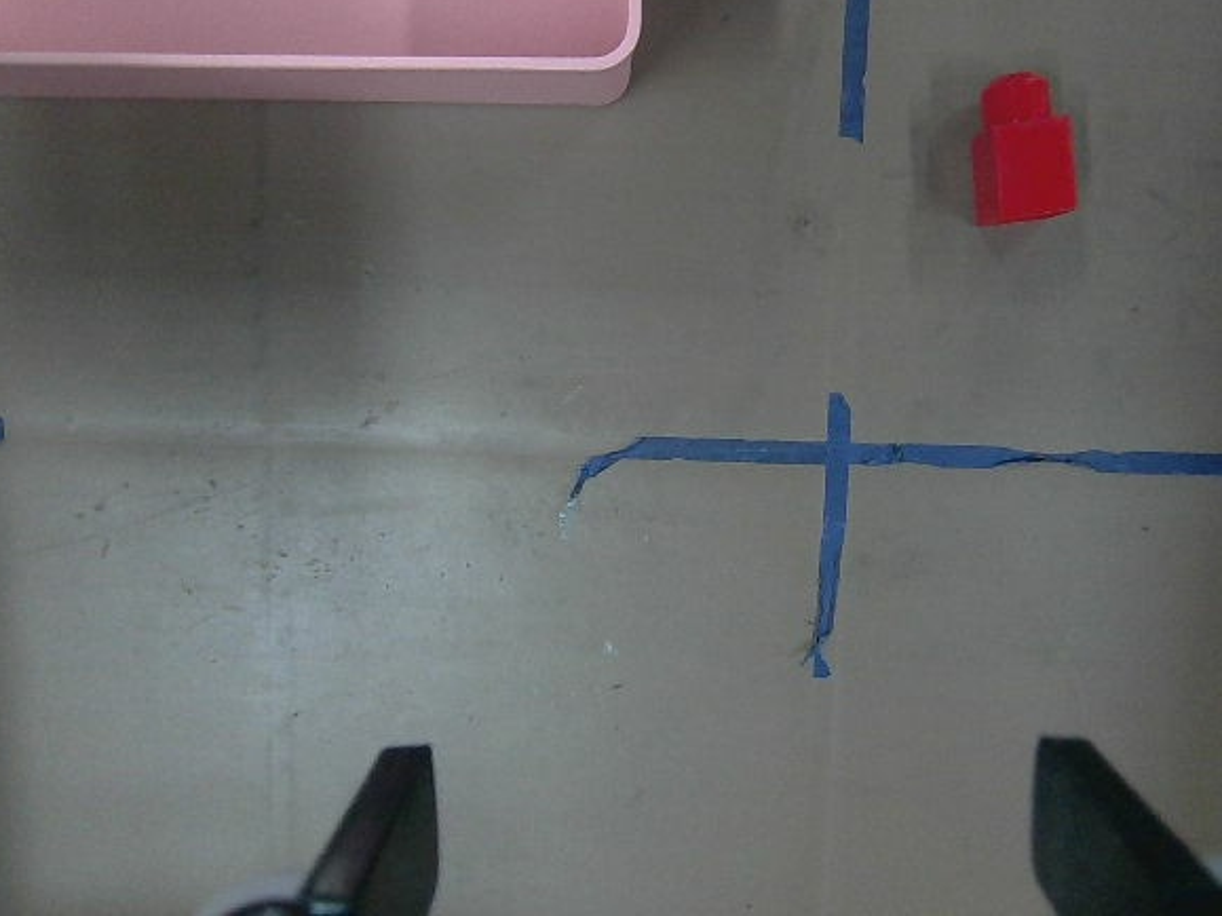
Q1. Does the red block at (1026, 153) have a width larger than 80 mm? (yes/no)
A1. No.

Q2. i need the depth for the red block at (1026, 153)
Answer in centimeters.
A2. 38.5

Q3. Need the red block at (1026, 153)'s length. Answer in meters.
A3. 0.060

